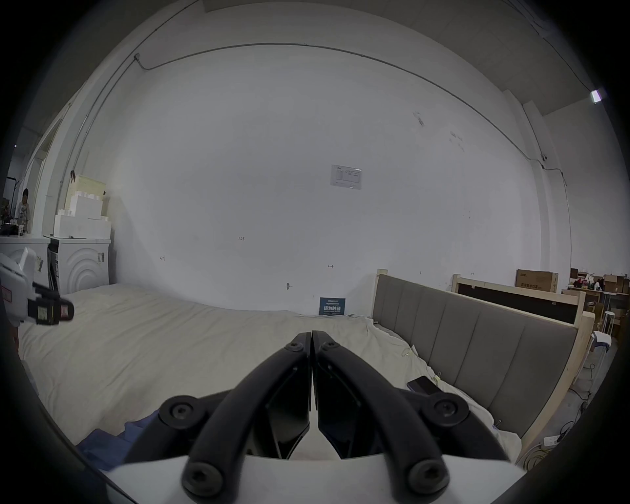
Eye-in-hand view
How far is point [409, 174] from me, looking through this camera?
About 131.6 cm
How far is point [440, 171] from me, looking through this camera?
About 135.5 cm
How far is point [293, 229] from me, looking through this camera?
About 121.6 cm
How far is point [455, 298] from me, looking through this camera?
About 51.1 cm
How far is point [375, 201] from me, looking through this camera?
About 128.2 cm
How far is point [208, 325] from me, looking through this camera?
About 79.0 cm
